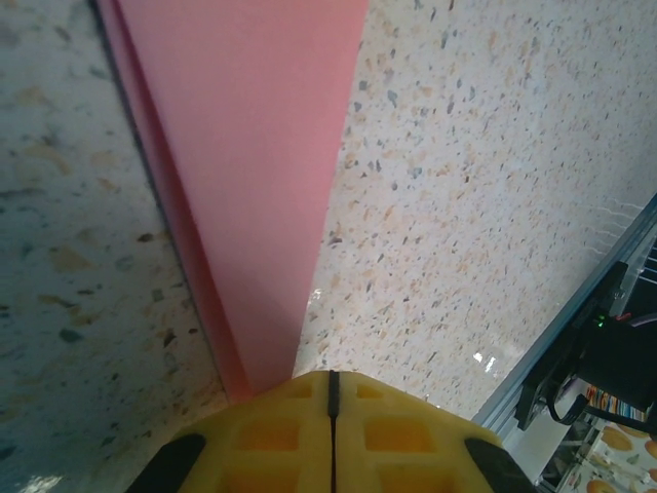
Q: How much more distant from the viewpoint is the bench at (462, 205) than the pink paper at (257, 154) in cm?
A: 6.1
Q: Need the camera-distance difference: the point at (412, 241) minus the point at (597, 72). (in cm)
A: -5.1
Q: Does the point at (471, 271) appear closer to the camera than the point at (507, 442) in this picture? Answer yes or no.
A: Yes.
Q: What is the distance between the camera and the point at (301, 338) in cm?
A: 9.4
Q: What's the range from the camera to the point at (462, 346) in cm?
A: 17.6
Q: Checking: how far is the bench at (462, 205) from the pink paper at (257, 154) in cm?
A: 8.1
